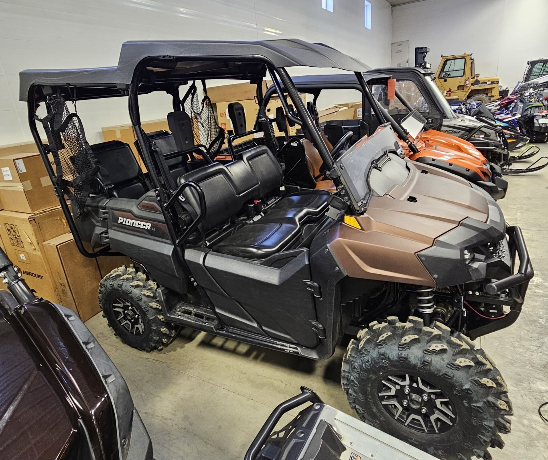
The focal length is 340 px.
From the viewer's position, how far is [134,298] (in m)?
2.37

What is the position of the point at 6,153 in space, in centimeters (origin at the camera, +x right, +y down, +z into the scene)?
(-251, -72, 323)

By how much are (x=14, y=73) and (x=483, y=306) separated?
15.0 ft

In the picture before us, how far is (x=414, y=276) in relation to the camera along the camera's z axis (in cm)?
146

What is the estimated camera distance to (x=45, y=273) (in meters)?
2.93

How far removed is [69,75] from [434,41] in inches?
705

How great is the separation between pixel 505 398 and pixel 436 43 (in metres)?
18.1

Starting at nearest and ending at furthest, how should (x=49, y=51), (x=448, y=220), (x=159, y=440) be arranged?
(x=448, y=220) < (x=159, y=440) < (x=49, y=51)

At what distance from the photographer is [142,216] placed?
217 cm

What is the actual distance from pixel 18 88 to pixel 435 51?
56.6 ft

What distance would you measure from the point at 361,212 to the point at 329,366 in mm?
1224

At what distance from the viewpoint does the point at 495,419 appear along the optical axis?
146 centimetres

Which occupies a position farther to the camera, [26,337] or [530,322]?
[530,322]

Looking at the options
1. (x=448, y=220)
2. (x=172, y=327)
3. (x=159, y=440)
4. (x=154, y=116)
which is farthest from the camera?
(x=154, y=116)

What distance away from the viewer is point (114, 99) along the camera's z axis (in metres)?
4.46

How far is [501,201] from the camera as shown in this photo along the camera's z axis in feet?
16.8

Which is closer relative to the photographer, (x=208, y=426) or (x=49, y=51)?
(x=208, y=426)

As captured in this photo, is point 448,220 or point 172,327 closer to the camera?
point 448,220

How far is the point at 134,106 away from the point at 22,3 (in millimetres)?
2898

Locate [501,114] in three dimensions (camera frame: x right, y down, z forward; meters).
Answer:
(5.57, -2.82, 8.40)

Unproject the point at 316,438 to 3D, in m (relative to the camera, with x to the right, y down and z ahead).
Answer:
(0.17, 0.82, 1.34)

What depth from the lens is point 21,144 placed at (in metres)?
3.43

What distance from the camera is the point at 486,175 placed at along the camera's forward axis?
12.8 ft
